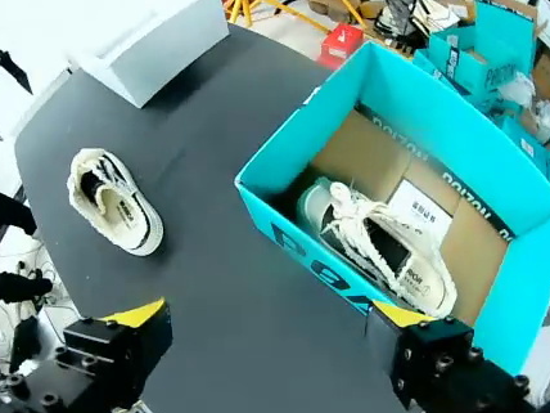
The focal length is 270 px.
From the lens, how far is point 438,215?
15.28 inches

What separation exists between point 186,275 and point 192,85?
384mm

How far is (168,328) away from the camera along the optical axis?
0.365ft

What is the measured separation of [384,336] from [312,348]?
0.30 metres

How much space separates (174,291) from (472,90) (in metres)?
1.39

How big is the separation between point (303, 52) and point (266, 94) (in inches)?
52.32

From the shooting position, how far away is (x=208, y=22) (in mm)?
492

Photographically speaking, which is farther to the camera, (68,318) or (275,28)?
(275,28)

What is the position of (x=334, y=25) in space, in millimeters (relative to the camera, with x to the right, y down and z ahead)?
(461, -1388, 1698)

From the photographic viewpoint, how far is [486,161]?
0.32 meters

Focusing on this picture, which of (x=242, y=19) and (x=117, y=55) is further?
(x=242, y=19)

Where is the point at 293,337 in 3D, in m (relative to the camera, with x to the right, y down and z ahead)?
(0.027, 0.183, 0.347)

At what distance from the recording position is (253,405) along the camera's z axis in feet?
1.03

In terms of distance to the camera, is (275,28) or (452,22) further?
(275,28)

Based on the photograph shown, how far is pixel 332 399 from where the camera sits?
12.20 inches

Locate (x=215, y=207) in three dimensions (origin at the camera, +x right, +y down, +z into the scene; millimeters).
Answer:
(-94, 2, 418)

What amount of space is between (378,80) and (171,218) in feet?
1.31

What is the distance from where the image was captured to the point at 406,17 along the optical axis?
3.729ft

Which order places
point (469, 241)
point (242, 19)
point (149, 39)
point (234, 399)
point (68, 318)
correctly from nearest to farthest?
1. point (234, 399)
2. point (469, 241)
3. point (149, 39)
4. point (68, 318)
5. point (242, 19)

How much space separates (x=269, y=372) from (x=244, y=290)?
127mm

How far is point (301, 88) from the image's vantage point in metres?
0.49

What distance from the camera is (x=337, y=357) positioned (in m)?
0.33

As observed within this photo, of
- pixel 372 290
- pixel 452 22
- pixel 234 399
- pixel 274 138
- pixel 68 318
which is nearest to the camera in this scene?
pixel 372 290
